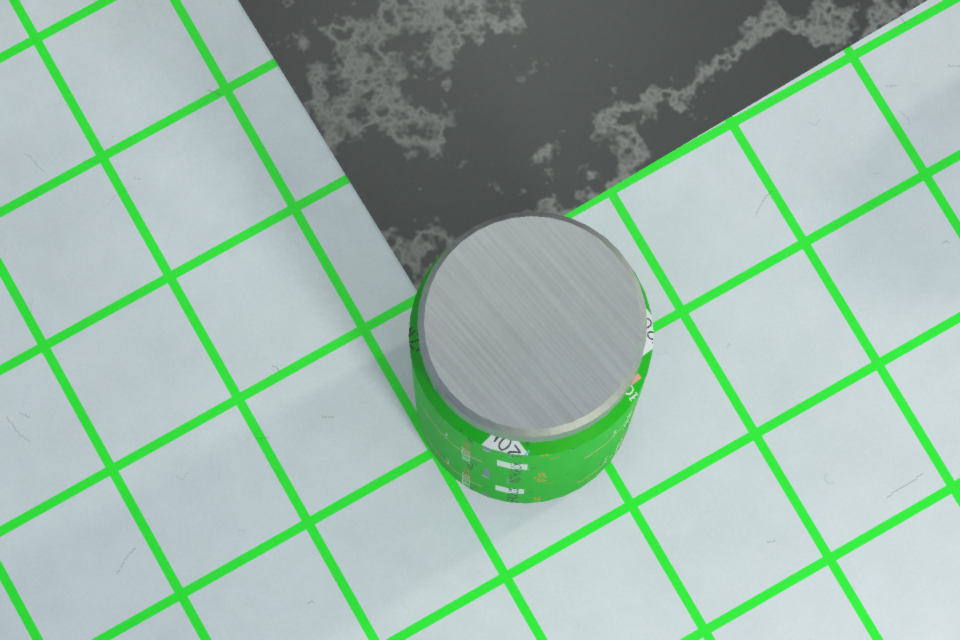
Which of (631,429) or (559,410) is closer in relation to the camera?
(559,410)

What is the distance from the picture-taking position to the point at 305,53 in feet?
3.347

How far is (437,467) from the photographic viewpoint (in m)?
0.992

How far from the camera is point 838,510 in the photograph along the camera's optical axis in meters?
0.989

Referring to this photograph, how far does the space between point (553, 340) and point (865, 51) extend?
224mm

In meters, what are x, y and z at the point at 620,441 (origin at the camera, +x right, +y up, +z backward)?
(0.048, -0.041, -0.963)

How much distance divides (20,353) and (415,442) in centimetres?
14.3

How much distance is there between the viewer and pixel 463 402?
85.6 cm

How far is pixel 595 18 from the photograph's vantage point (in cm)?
102.3

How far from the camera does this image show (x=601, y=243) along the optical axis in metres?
0.865

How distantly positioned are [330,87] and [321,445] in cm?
13.0

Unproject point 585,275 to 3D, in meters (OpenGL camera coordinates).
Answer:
(0.032, 0.014, -0.863)

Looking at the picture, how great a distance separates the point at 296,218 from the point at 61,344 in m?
0.094

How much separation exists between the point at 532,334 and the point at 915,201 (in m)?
0.211

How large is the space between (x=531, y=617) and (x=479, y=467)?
0.270 ft

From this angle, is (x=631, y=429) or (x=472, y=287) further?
(x=631, y=429)

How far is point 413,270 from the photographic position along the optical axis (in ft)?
3.297

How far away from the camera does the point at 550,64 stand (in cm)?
102.0

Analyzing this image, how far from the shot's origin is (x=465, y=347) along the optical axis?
0.859 metres

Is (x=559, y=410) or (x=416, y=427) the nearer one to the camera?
(x=559, y=410)

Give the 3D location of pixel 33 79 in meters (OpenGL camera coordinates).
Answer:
(-0.160, 0.086, -1.018)
